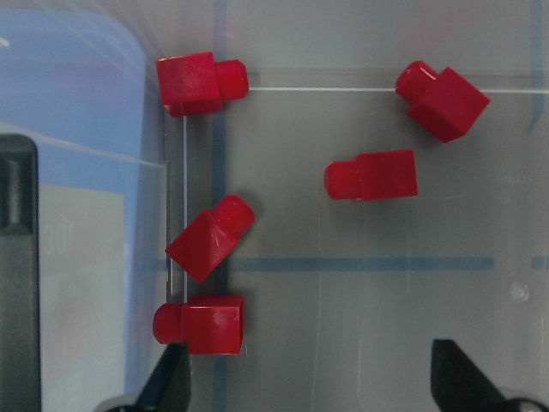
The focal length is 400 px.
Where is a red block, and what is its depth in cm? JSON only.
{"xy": [447, 103], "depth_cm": 26.2}
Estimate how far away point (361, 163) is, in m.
0.26
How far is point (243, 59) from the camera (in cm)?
29.4
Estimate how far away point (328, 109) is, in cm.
29.4
